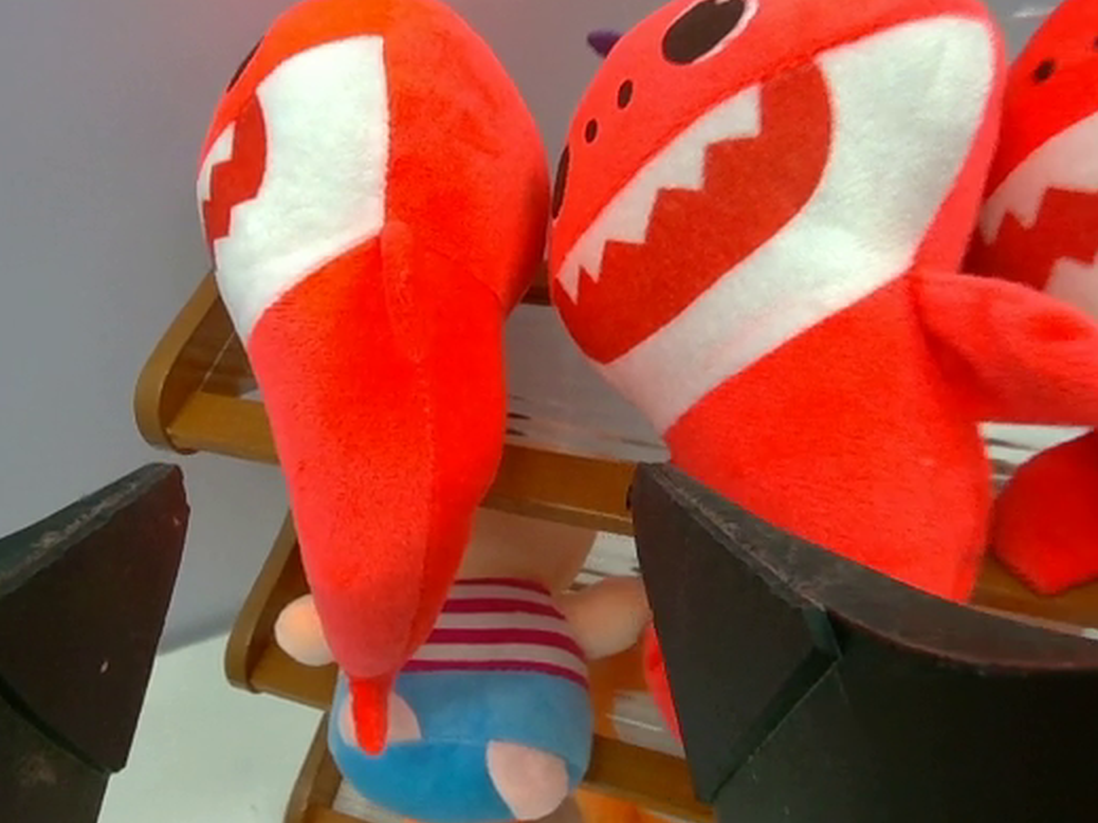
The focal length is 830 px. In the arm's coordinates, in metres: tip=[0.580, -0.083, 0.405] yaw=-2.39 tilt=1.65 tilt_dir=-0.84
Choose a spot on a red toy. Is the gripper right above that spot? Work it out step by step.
Red toy: at (1041, 238)
Where the gripper would land: (514, 778)
Error right in the image ≈ 0.141 m
Error up in the image ≈ 0.060 m
Image right, in the arm's axes = (cos(yaw), sin(yaw)) = (cos(-2.39), sin(-2.39)) = (-0.731, -0.683)
Image up, in the arm's axes = (-sin(yaw), cos(yaw)) = (0.683, -0.731)
Move = error right × image right + error up × image up = 0.141 × (-0.731, -0.683) + 0.060 × (0.683, -0.731) = (-0.062, -0.140) m
Goal = tip + move = (0.580, -0.083) + (-0.062, -0.140) = (0.518, -0.223) m
Length of the move = √((-0.062)² + (-0.140)²) = 0.153 m
Lined up (within 0.02 m)? 0.153 ≥ 0.02, so no
